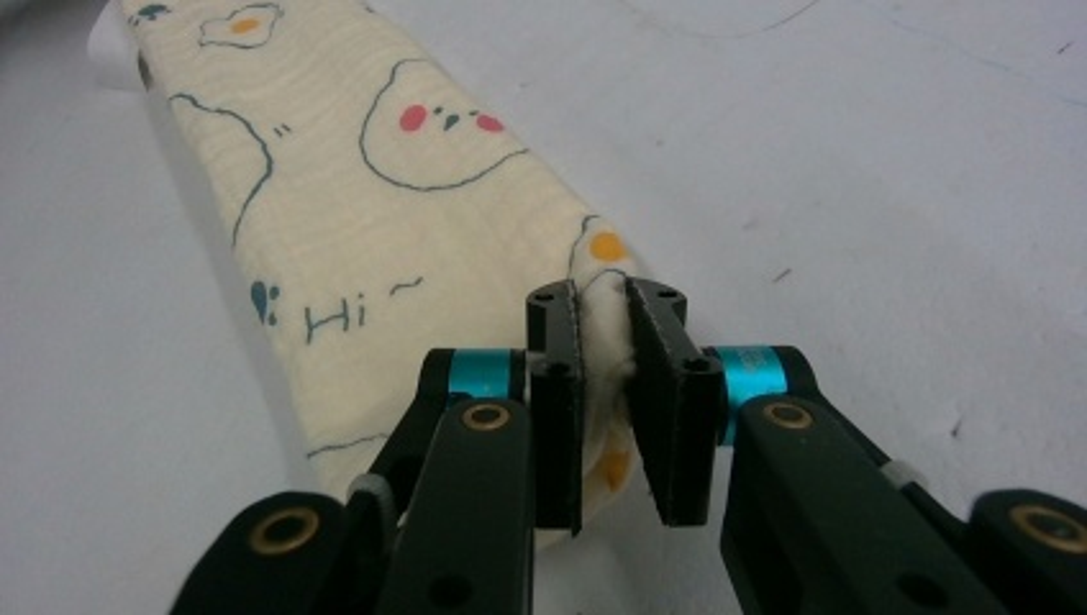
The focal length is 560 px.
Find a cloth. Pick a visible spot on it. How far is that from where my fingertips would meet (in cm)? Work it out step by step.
Where the fingertips would meet: at (586, 339), depth ~ 11.2 cm
Cloth: at (401, 221), depth ~ 14.0 cm
Forward = object depth - fingertip depth = 14.0 - 11.2 = 2.8 cm
Right of the fingertips ~ -4.4 cm
Down from the fingertips ~ -2.8 cm
Straight-line distance = sqrt(forward**2 + right**2 + down**2) = sqrt(2.8**2 + (-4.4)**2 + (-2.8)**2) = 5.9 cm
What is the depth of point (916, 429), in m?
0.099
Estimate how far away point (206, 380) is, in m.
0.146
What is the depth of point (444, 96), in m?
0.163
